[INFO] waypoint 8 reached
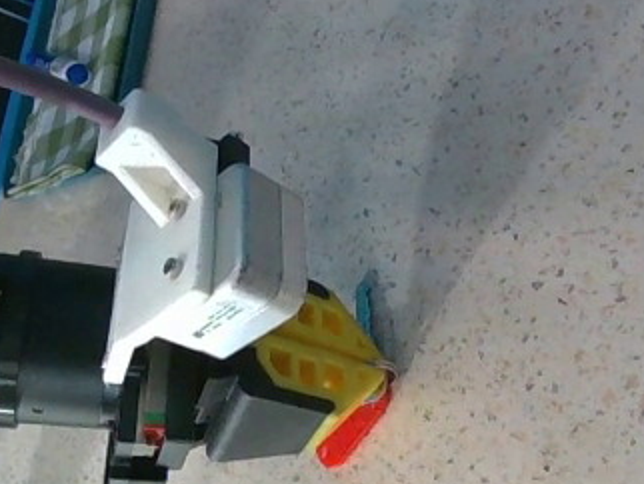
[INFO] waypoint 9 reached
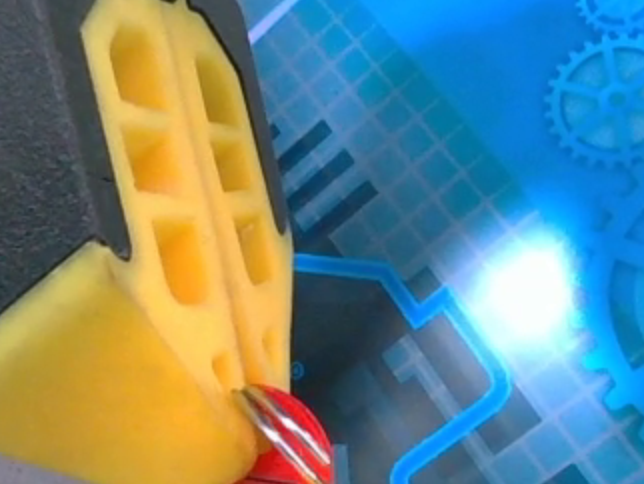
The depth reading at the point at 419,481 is 27.4in.
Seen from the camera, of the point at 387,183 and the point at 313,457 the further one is the point at 387,183.
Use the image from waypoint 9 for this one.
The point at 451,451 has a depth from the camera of 27.2in.
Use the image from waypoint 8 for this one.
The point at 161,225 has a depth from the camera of 8.7in.
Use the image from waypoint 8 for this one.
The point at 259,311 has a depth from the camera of 8.1in.
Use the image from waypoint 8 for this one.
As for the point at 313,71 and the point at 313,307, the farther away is the point at 313,71.
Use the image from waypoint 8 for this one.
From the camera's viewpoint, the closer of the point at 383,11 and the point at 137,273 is the point at 137,273.
